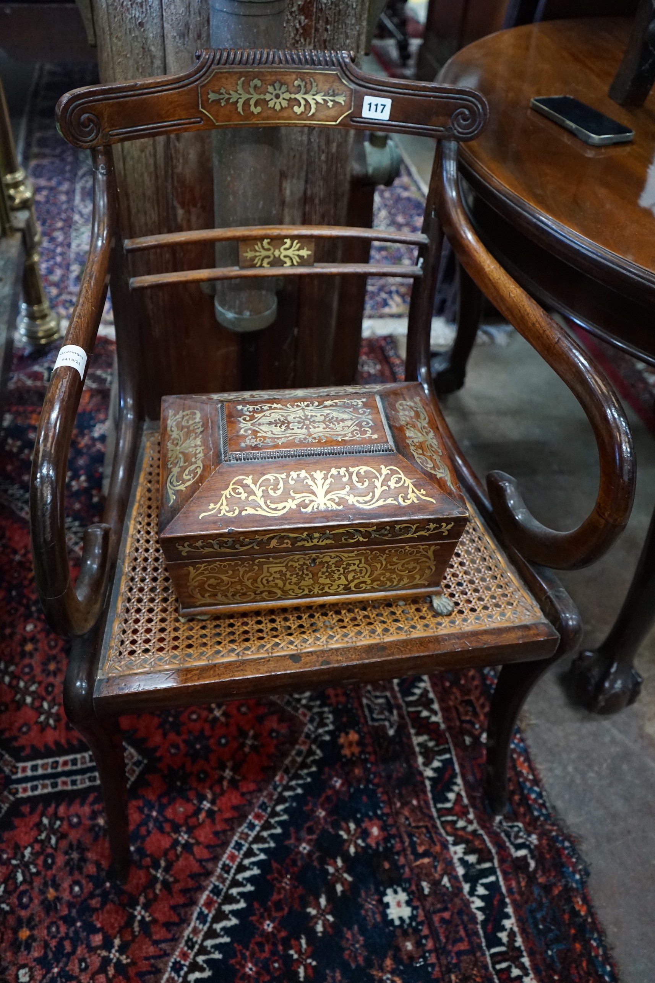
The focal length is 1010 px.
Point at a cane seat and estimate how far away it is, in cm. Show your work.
Pixel: (307, 630)
Edge pixels: (106, 630), (546, 622)
Size in pixels = √((546 - 106)² + (630 - 622)²) = 440 px
True size ≈ 44.2 cm
Distance = focal length · true size / size in pixels = 1010 · 44.2 / 440 = 101.5 cm
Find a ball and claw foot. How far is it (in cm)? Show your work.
Pixel: (603, 682)
Edge pixels: (569, 670), (637, 695)
Size in pixels = √((637 - 569)² + (695 - 670)²) = 72 px
True size ≈ 9.9 cm
Distance = focal length · true size / size in pixels = 1010 · 9.9 / 72 = 138.9 cm
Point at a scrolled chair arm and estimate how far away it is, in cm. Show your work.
Pixel: (57, 446)
Edge pixels: (57, 631), (100, 147)
Size in pixels = √((100 - 57)² + (631 - 147)²) = 486 px
True size ≈ 43.2 cm
Distance = focal length · true size / size in pixels = 1010 · 43.2 / 486 = 89.8 cm
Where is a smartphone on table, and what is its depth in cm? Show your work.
Pixel: (582, 120)
Edge pixels: (530, 99), (629, 140)
Size in pixels = √((629 - 530)² + (140 - 99)²) = 107 px
True size ≈ 13.3 cm
Distance = focal length · true size / size in pixels = 1010 · 13.3 / 107 = 125.5 cm
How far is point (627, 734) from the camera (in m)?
1.391
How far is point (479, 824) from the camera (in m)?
1.266
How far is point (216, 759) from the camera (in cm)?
130.5
